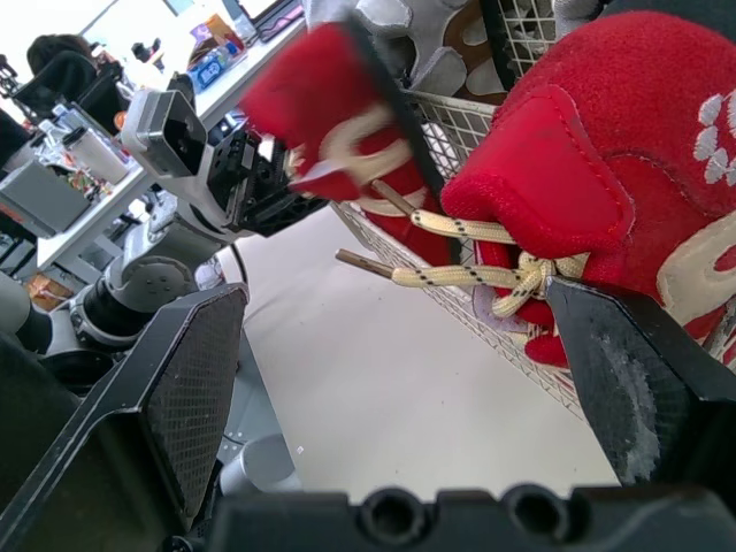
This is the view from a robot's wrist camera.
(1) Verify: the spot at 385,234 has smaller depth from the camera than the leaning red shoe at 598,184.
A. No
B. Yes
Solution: A.
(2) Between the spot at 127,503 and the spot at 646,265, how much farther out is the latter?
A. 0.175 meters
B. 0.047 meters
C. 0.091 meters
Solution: B.
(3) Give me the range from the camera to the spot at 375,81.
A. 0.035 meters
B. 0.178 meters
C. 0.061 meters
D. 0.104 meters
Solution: B.
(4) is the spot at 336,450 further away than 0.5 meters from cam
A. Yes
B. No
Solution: B.
